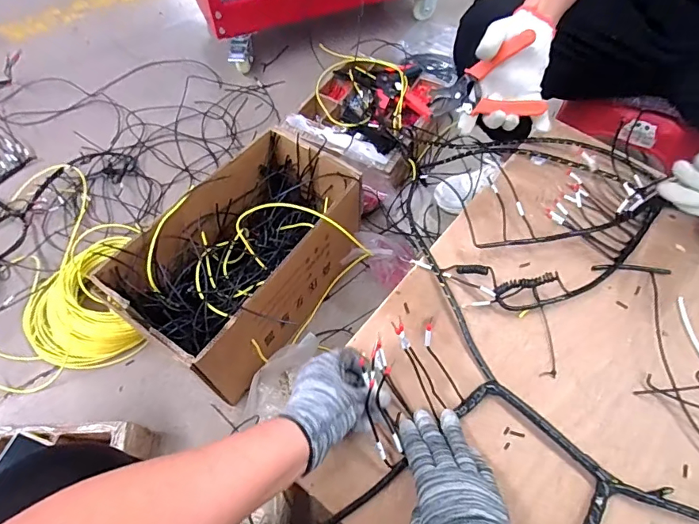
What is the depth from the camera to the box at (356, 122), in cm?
106.3
